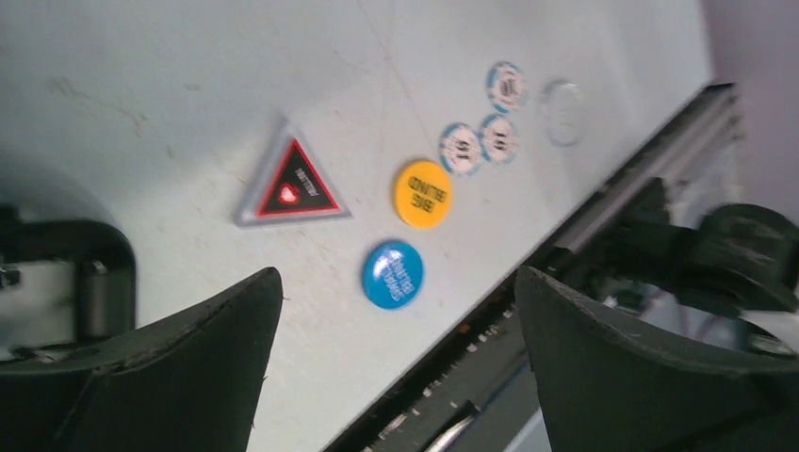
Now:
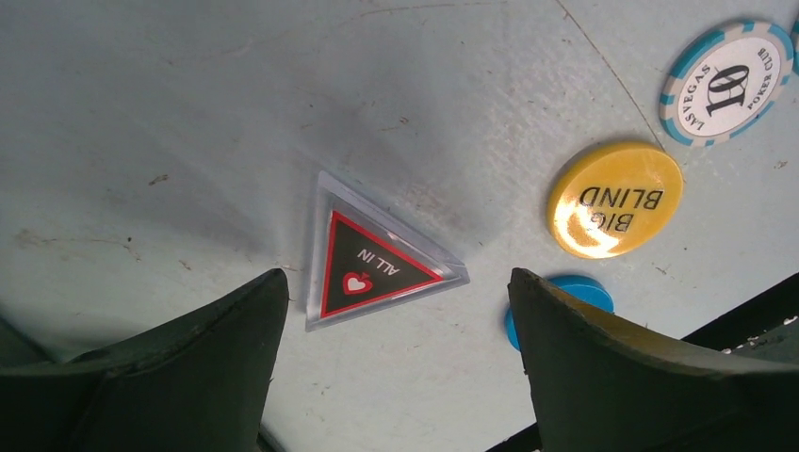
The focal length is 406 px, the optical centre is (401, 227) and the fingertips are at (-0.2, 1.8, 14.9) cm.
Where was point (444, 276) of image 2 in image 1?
[340, 209]
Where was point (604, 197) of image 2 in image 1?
[420, 186]
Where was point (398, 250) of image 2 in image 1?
[321, 180]
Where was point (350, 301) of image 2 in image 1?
[280, 208]
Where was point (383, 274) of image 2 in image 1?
[307, 194]
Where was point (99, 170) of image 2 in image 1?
[158, 66]
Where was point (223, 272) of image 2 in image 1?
[194, 168]
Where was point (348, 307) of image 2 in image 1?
[277, 213]
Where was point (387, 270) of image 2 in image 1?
[311, 192]
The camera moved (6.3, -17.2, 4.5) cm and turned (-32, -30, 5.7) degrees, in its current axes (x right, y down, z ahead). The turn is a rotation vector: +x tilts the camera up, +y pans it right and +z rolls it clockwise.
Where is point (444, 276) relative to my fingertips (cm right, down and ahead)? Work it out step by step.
Same point in image 1: (340, 209)
Lens distortion: small
With the camera's turn undone = (340, 209) rotated by (32, 30, -5.7) degrees = (562, -74)
Disparity in y = -74 - 276 = -350 px
Pixels from centre = -74 - 227 = -301 px
Depth = (focal length · move down - pixels from centre · move ahead) / disparity = (406 · (-17.2) - (-301) · 4.5) / (-350) = (-6983.2 - (-1354.5)) / (-350) = -5628.7 / (-350) = 16.1 cm
Right of the camera = (x - centre x) · depth / focal length = (444 - 401) · 16.1 / 406 = 1.7 cm
Down from the camera = (y - centre y) · depth / focal length = (276 - 227) · 16.1 / 406 = 1.9 cm
Offset = (right, down, depth) - fingertips = (1.7, 1.9, 16.1) - (-0.2, 1.8, 14.9) = (1.9, 0.1, 1.2) cm
Would the fingertips close on that exact spot? maybe
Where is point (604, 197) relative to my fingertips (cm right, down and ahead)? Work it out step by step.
Same point in image 1: (420, 186)
Lens distortion: small
With the camera's turn undone = (420, 186) rotated by (32, 30, -5.7) degrees = (691, -156)
Disparity in y = -156 - 197 = -353 px
Pixels from centre = -156 - 227 = -383 px
Depth = (focal length · move down - pixels from centre · move ahead) / disparity = (406 · (-17.2) - (-383) · 4.5) / (-353) = (-6983.2 - (-1723.5)) / (-353) = -5259.7 / (-353) = 14.9 cm
Right of the camera = (x - centre x) · depth / focal length = (604 - 401) · 14.9 / 406 = 7.5 cm
Down from the camera = (y - centre y) · depth / focal length = (197 - 227) · 14.9 / 406 = -1.1 cm
Offset = (right, down, depth) - fingertips = (7.5, -1.1, 14.9) - (-0.2, 1.8, 14.9) = (7.7, -2.9, 0.0) cm
Would the fingertips close on that exact spot? no
